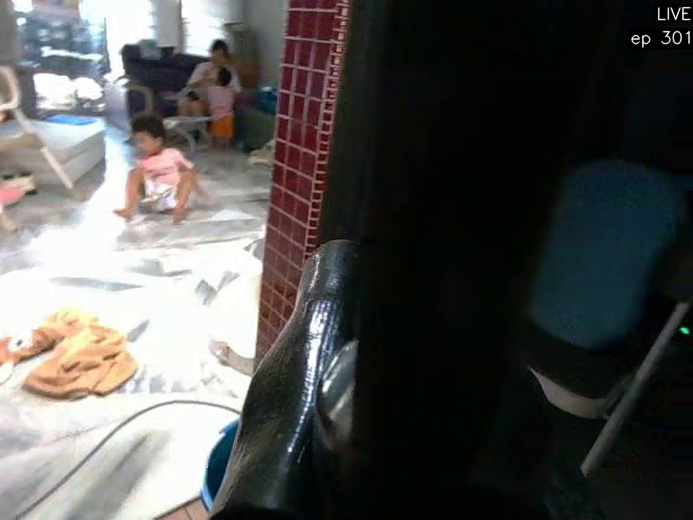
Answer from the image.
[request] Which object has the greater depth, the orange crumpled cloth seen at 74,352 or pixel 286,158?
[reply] the orange crumpled cloth seen at 74,352
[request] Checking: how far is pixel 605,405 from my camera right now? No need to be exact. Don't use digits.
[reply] eighty-one centimetres
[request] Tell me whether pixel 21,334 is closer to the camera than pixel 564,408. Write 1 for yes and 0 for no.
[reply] 0
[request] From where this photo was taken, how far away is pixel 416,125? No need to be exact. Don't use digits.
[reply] six centimetres
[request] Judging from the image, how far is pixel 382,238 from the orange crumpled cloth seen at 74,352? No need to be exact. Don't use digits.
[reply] one hundred forty centimetres
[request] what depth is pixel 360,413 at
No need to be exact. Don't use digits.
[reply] seven centimetres
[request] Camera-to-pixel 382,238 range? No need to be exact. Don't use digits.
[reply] six centimetres
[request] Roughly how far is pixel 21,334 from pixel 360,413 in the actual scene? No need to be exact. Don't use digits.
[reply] one hundred fifty-four centimetres
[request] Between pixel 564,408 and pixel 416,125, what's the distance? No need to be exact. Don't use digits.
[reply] ninety-two centimetres
